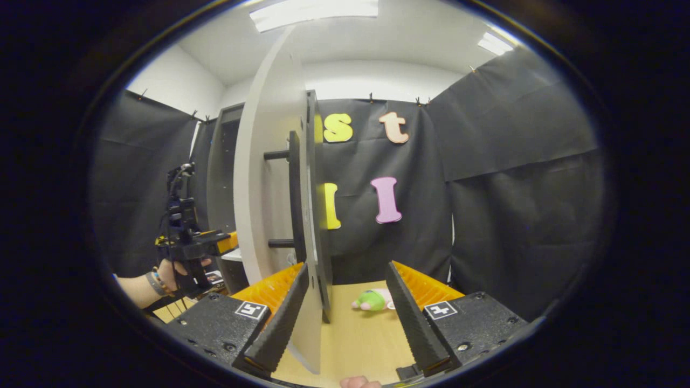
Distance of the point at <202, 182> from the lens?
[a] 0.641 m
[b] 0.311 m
a
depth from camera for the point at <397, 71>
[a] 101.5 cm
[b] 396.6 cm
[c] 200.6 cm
a
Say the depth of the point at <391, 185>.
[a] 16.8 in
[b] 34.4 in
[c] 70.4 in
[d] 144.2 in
b
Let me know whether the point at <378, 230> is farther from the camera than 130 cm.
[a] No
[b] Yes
a
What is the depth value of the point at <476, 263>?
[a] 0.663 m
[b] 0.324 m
a
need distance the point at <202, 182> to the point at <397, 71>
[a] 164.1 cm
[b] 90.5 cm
a
